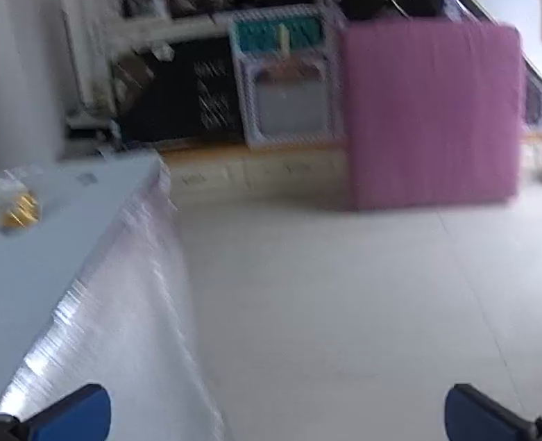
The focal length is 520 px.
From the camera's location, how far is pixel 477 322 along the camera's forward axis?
146.3 centimetres

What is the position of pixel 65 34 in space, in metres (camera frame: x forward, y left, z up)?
(2.539, 1.116, 1.028)

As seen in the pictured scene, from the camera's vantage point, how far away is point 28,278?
1.547 feet

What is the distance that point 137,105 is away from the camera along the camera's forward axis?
233.5 cm

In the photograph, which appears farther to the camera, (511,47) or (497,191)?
(497,191)

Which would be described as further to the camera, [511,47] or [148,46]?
[148,46]

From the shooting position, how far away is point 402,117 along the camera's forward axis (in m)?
1.943

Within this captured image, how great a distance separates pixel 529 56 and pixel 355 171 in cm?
94.2

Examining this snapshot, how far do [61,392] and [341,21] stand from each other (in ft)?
6.230

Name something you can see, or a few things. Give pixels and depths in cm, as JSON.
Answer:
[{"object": "pink mattress", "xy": [430, 112], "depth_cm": 192.3}, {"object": "white floor", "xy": [445, 300], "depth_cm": 158.4}]

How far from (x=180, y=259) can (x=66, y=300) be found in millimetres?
357

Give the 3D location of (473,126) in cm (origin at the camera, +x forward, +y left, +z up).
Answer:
(193.1, -80.3, 38.3)

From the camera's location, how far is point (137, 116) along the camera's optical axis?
2.354 meters

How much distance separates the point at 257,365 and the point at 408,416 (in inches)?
18.07

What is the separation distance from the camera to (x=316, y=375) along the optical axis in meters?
1.368

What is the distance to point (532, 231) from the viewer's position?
1892 millimetres

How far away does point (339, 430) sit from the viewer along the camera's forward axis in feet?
3.863

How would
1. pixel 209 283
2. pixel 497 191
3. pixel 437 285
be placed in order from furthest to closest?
pixel 497 191 > pixel 209 283 > pixel 437 285
